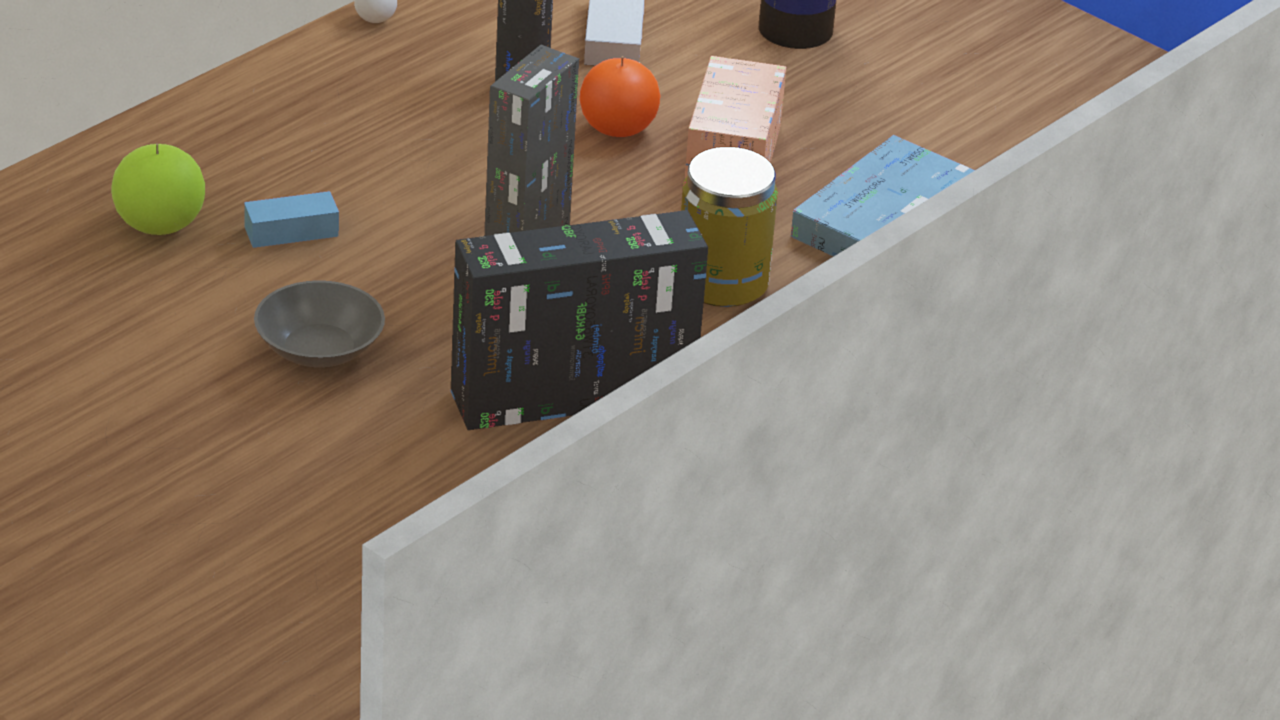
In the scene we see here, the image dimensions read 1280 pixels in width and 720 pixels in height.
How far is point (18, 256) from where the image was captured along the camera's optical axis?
3173 mm

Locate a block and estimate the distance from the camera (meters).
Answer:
(291, 219), 3.199 meters

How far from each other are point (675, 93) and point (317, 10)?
6.142ft

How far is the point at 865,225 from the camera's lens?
10.622ft

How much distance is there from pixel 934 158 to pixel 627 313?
479 millimetres

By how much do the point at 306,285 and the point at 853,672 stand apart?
64.4 cm

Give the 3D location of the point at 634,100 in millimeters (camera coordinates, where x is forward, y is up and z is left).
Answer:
(3342, 245, 5)

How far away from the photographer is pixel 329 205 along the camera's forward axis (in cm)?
321.8

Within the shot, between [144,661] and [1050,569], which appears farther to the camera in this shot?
[1050,569]

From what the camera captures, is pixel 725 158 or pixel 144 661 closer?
pixel 144 661

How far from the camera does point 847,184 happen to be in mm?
3290

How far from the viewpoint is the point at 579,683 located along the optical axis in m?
2.47

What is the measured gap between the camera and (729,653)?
8.592 feet

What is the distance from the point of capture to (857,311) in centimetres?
253.3

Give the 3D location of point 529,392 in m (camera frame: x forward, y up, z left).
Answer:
(3.002, -0.028, 0.094)

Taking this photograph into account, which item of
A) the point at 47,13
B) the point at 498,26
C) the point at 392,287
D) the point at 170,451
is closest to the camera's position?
the point at 170,451

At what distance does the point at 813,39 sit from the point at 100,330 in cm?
83.5

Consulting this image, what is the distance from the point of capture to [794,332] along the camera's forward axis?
247.8 cm
